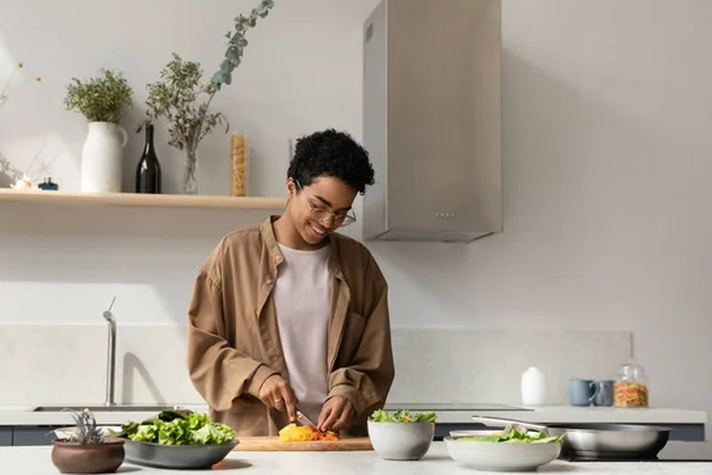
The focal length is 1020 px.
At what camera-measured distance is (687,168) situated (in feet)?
14.5

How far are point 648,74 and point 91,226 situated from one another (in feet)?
7.98

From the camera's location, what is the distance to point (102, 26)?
401cm

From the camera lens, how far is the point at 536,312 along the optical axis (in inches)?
166

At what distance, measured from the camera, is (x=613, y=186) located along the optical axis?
435cm

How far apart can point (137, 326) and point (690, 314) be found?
2307mm

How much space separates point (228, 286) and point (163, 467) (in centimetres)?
107

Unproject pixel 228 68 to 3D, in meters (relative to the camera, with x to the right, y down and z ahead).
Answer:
(-0.47, -0.62, 3.78)

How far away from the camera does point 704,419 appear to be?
377cm

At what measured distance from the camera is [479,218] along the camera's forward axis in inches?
151

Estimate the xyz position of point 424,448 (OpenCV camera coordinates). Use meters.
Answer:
(0.13, 0.42, 2.02)

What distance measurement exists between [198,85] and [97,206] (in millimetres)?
613

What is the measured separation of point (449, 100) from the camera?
12.6ft

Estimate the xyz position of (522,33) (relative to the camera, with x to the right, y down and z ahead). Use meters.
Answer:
(0.70, -0.86, 4.33)

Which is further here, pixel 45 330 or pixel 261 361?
pixel 45 330

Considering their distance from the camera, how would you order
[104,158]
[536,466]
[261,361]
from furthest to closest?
[104,158], [261,361], [536,466]

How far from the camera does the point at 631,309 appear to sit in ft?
14.2

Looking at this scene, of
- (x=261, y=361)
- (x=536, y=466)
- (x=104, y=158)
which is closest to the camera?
(x=536, y=466)

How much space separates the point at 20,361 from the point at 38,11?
1.36 metres

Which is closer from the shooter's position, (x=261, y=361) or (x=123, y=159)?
(x=261, y=361)

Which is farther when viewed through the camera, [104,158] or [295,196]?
[104,158]

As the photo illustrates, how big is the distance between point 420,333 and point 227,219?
892 mm

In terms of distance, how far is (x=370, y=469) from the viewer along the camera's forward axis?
186 cm
